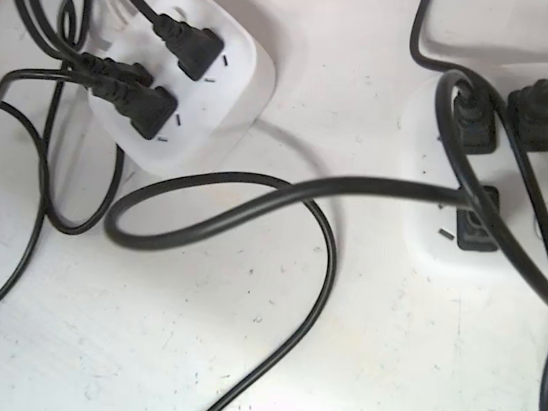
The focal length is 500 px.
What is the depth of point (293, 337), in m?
0.264
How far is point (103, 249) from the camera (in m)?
0.313
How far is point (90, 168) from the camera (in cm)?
33.1
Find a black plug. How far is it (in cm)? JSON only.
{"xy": [190, 43], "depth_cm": 26.7}
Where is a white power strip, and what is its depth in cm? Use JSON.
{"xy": [220, 101], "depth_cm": 27.8}
